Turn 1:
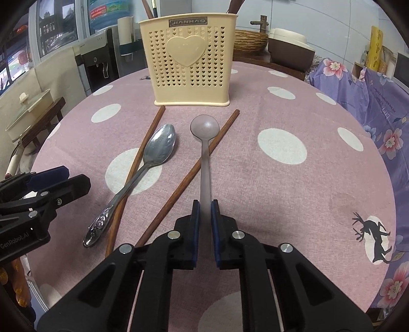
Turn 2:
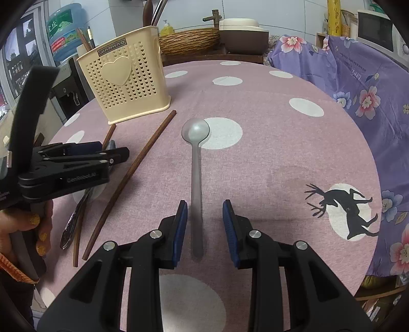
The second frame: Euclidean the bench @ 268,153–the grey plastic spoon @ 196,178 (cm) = 8.6
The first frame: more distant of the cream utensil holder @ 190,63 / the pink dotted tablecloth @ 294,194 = cream utensil holder
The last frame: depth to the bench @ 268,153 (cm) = 16.8
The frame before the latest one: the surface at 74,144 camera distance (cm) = 19.7
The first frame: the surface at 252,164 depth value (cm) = 16.4
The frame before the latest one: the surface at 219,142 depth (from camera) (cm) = 18.8
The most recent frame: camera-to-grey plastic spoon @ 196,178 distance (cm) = 15.7
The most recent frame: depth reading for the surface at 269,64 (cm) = 57.3
